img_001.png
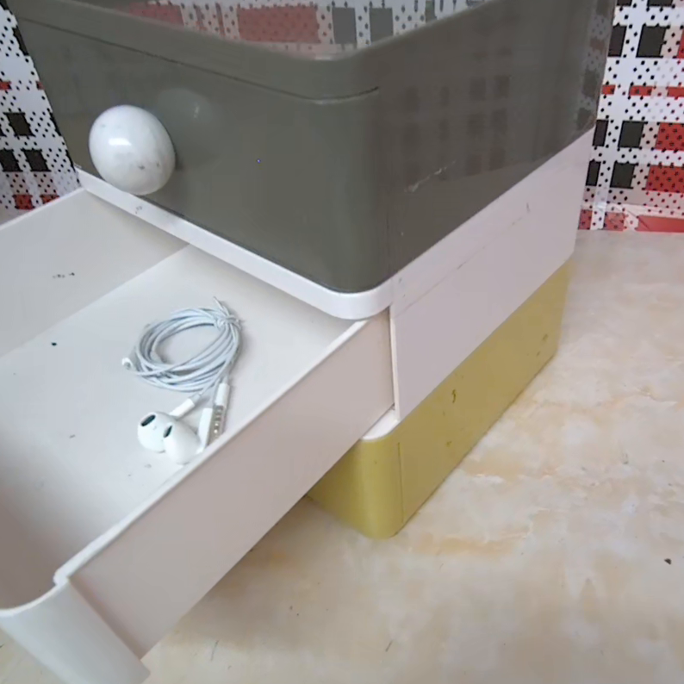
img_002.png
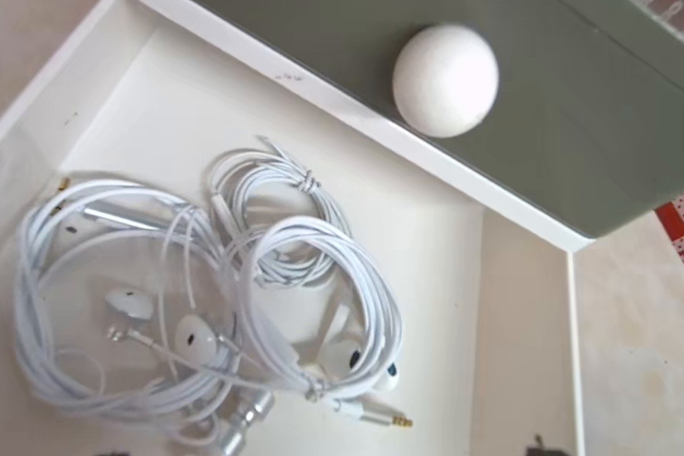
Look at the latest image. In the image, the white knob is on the right.
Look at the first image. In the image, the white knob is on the left.
